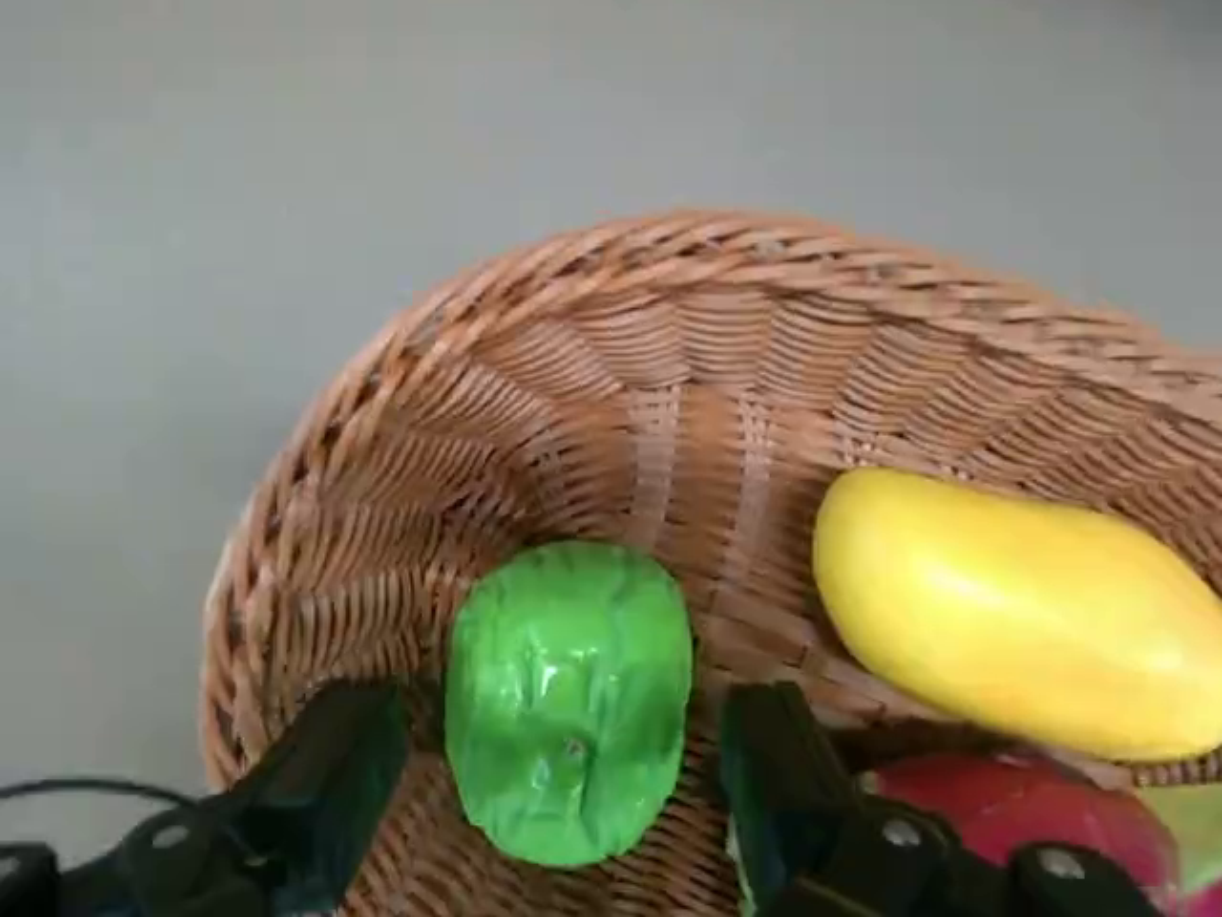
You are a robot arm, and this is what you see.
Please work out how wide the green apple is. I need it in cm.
5.7 cm

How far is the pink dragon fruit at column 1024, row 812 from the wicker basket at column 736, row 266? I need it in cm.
14.5 cm

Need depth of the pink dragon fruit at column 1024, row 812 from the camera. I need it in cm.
17.2 cm

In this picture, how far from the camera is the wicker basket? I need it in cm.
17.0 cm

